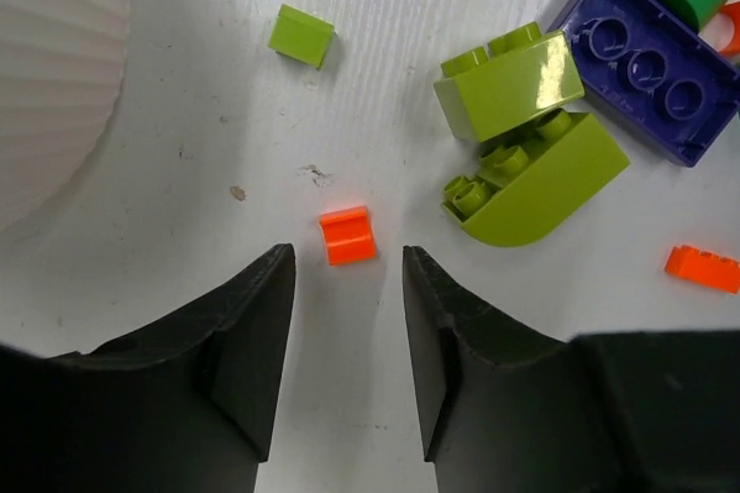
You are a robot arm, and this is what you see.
Question: Of right or left, which half of the picture contains the blue brick at (672, 90)?
Answer: Right.

Question: Which image half, left or right, should the arm drop a lid in so it shares a side with the blue brick at (672, 90)?
Answer: Right.

